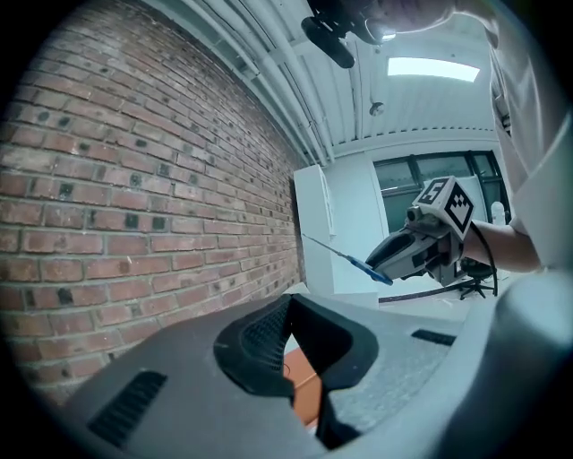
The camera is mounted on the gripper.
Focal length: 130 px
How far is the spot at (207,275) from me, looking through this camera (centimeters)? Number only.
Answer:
45
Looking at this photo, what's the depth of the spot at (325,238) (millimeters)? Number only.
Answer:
1144
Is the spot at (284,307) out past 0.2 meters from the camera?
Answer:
No
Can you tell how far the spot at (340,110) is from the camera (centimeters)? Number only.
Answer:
153
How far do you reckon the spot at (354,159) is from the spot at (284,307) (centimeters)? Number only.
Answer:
290
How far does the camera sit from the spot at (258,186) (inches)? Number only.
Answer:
33
